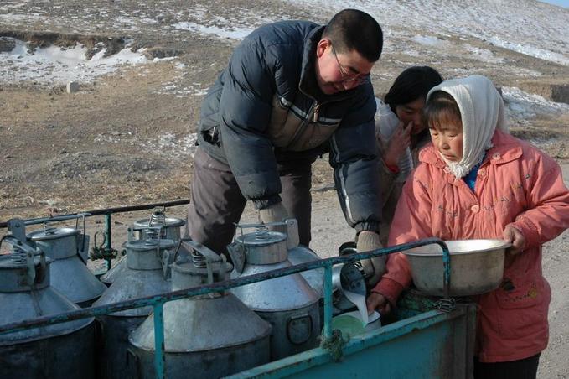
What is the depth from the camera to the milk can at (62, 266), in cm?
275.2
